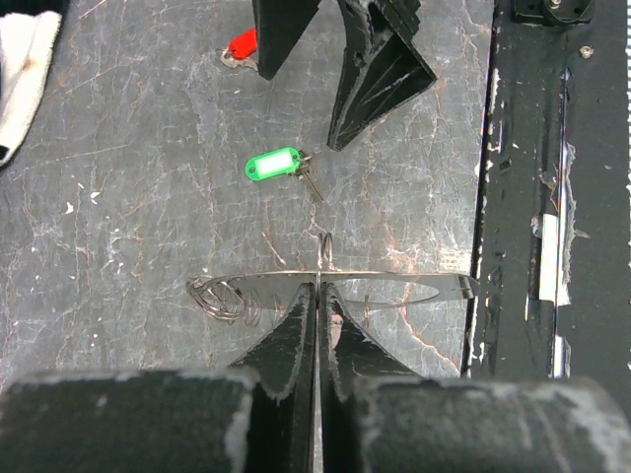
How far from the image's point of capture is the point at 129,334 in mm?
346

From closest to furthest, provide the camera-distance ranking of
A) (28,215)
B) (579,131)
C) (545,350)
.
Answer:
(545,350)
(579,131)
(28,215)

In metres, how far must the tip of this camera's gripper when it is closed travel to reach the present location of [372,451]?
0.118

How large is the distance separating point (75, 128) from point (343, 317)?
395mm

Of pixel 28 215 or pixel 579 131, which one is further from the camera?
pixel 28 215

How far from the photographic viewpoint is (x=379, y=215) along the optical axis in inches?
13.85

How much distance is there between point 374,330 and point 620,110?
0.915 ft

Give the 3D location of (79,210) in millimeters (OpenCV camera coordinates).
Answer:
(-209, -23, 380)

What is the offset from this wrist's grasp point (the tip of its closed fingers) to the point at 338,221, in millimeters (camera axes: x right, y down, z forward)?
(19, -32, 205)

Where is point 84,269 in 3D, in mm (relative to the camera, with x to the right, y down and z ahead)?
(-197, 28, 365)

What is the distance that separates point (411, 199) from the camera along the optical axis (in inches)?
13.88

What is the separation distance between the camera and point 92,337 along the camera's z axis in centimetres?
34.8

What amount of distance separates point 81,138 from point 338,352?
401 millimetres

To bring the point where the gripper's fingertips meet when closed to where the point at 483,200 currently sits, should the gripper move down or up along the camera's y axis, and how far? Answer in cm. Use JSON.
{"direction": "up", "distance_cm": 4.9}

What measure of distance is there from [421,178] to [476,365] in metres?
0.154

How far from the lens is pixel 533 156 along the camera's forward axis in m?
0.352

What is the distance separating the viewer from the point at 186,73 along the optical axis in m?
0.408

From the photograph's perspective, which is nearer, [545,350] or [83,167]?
[545,350]

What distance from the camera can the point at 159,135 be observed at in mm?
392

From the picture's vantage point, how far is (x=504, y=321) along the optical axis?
320 millimetres

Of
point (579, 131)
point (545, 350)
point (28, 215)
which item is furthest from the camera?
point (28, 215)

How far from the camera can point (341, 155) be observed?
369 mm

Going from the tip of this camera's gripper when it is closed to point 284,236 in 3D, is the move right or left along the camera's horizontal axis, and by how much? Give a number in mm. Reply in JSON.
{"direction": "left", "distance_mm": 26}

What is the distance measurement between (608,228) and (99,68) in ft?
1.570

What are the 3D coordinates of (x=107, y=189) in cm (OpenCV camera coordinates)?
(-18.5, -4.2, 38.3)

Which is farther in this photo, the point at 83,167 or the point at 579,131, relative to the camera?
the point at 83,167

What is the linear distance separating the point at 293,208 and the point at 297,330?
265 mm
